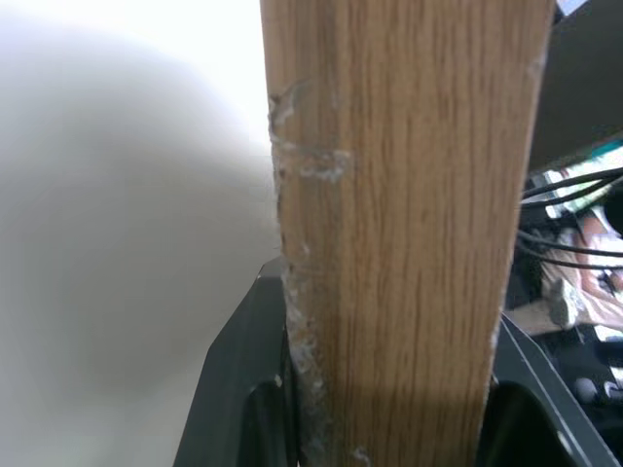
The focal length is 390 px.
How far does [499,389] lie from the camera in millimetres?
61

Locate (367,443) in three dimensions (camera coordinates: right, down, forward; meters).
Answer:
(0.009, 0.033, 0.061)

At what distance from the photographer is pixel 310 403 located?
61mm

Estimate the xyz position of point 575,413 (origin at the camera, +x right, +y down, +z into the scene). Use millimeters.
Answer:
(41, 28, 59)

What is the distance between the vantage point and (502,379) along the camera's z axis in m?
0.061

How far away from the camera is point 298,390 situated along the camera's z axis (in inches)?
2.43

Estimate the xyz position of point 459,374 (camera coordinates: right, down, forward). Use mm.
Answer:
(22, 21, 57)

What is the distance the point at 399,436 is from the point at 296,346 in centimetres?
2.2

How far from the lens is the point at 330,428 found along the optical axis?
61 millimetres

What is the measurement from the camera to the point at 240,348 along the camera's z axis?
0.211 ft

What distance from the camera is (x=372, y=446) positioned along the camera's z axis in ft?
0.199

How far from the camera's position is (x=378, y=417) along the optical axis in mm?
59

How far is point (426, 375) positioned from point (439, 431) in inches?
0.42

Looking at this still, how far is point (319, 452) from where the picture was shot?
0.063 meters
